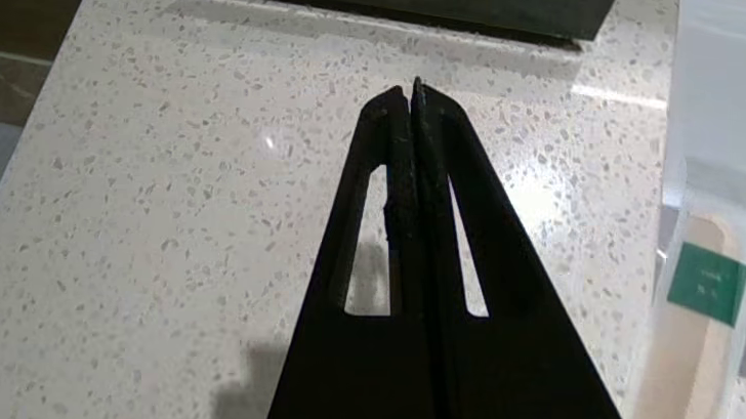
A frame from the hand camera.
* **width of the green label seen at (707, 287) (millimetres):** 28
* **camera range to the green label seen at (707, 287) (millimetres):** 284
